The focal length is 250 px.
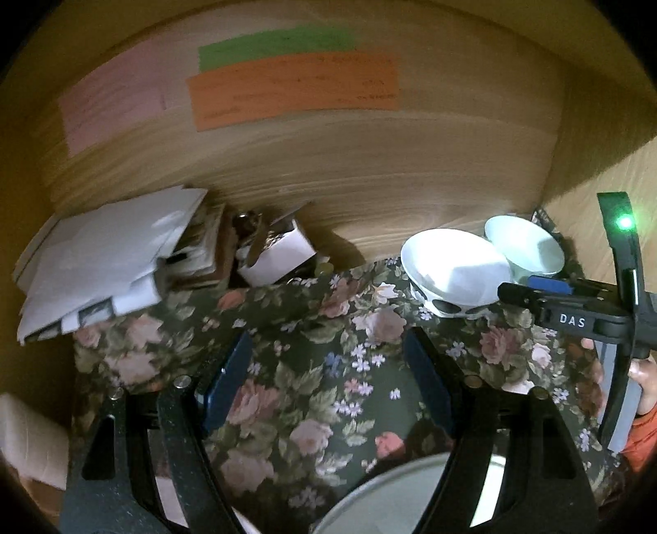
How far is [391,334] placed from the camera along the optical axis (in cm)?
25.1

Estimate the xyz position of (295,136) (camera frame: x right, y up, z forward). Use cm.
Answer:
(-3.2, 12.7, 22.5)

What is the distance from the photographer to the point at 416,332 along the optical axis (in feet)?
0.343

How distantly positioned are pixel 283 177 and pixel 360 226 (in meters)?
0.115

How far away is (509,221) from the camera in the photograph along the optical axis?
33.6cm

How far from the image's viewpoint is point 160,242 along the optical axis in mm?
152

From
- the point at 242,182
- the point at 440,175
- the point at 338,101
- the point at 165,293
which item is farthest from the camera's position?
the point at 440,175

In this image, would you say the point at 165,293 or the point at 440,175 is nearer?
the point at 165,293

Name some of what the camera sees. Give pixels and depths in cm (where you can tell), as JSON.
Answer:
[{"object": "green bowl", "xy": [524, 244], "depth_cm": 33.0}, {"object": "small white box", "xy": [275, 256], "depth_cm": 22.8}, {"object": "white bowl", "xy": [453, 269], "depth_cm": 31.6}, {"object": "pale green plate", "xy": [394, 497]}]

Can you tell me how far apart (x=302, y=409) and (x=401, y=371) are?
0.328ft

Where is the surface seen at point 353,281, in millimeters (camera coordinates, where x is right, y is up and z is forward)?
(28, -18, 275)

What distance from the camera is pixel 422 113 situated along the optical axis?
0.225m

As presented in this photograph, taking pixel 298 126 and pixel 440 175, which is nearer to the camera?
pixel 298 126

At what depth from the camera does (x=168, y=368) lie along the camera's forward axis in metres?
0.190

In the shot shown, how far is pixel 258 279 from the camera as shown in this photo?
235 mm

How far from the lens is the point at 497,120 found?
232 millimetres

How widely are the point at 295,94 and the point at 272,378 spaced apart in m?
0.271

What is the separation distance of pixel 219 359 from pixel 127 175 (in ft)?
0.839
